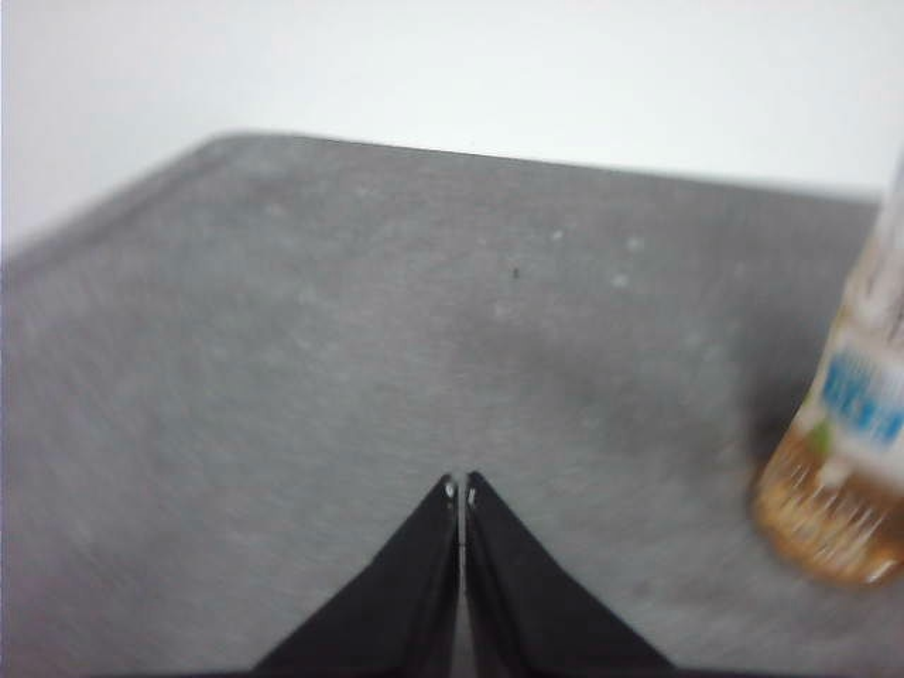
What distance is the bottle from the camera at?
A. 53.9 cm
B. 24.7 cm
B. 24.7 cm
Relative to my fingertips, how far to the side is the bottle?
A. left: 14.0 cm
B. right: 14.0 cm
B. right: 14.0 cm
